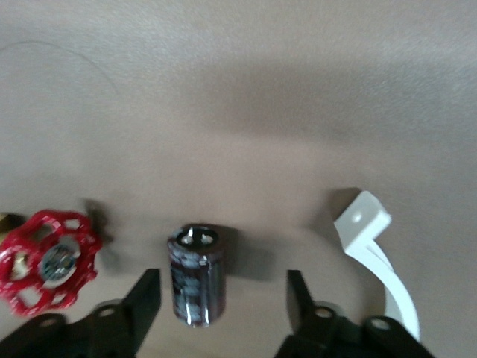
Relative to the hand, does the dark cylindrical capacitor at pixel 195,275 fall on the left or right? Left.
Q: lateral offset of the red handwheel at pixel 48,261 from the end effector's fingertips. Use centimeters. 7.9 centimeters to the left.
